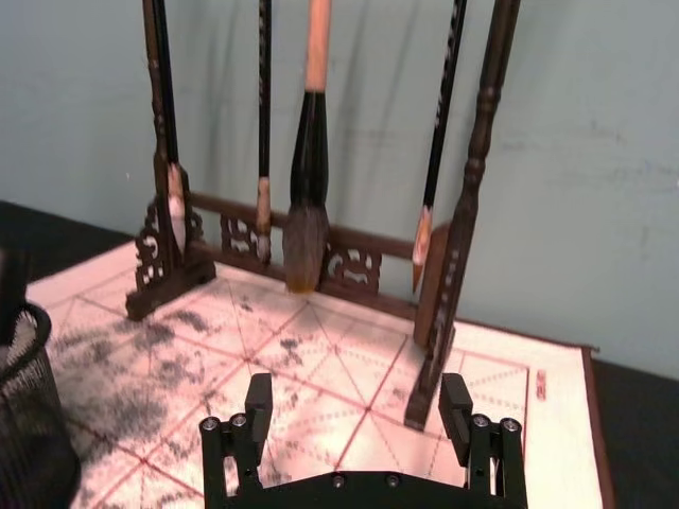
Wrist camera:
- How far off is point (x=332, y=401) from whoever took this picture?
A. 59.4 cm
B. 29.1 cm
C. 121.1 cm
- B
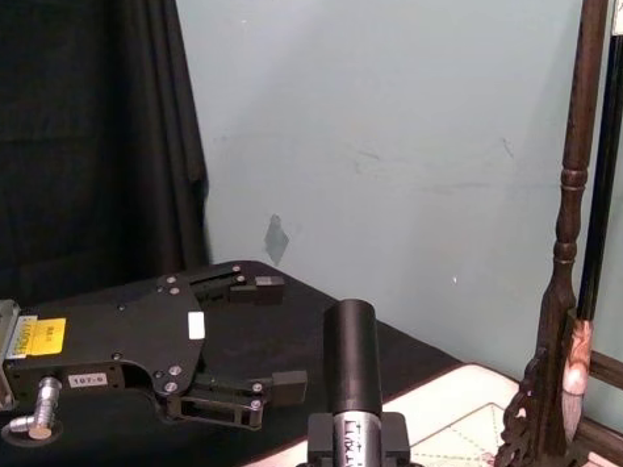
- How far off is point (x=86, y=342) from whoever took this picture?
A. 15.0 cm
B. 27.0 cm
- B
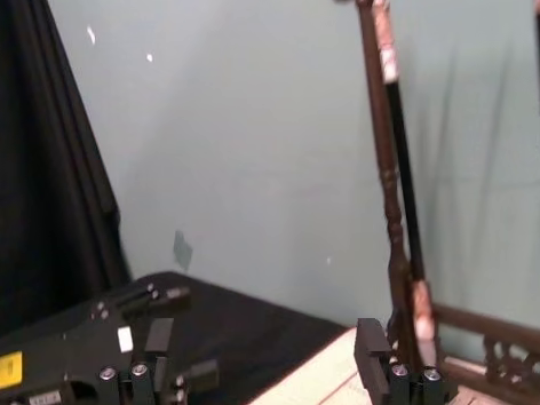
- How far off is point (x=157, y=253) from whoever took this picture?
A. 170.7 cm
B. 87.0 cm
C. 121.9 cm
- B
